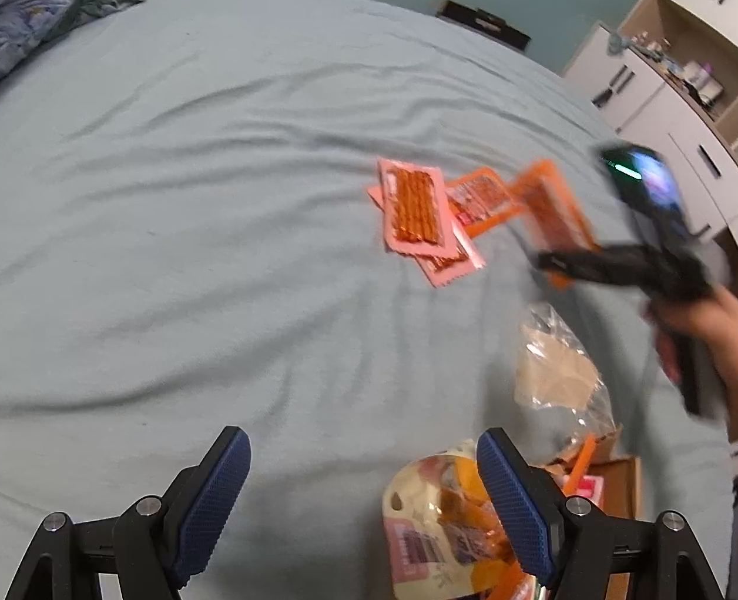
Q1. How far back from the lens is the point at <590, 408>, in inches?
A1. Depth: 6.9 inches.

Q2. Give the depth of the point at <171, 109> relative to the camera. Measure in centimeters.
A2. Looks like 30.1 centimeters.

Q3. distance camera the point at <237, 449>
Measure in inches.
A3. Estimated at 3.8 inches.

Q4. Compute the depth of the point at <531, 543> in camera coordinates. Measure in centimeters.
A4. Estimated at 6.5 centimeters.

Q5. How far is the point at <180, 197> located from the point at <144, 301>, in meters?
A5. About 0.094 meters.

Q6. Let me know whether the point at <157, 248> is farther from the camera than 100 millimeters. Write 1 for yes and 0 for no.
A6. 1

